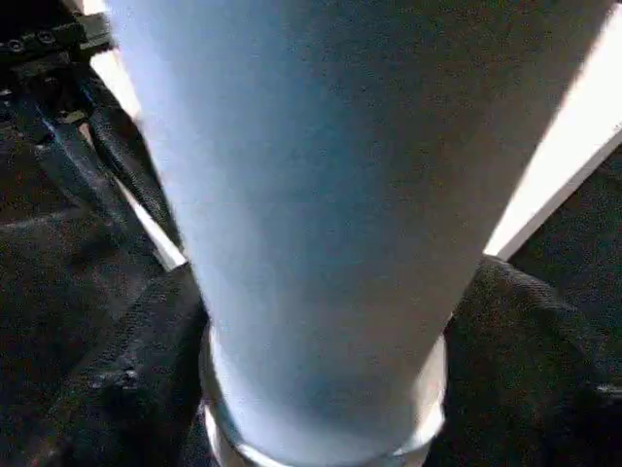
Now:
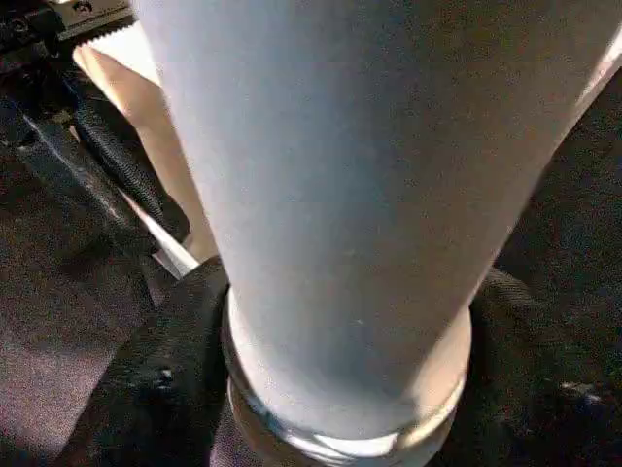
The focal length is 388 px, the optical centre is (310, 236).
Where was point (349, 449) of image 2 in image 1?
out of view
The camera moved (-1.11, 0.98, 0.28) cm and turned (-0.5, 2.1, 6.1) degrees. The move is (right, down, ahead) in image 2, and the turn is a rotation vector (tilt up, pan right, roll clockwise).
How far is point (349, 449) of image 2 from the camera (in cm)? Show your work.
In image 1: out of view, so can't triangulate
Estimated depth ~ 7.5 cm
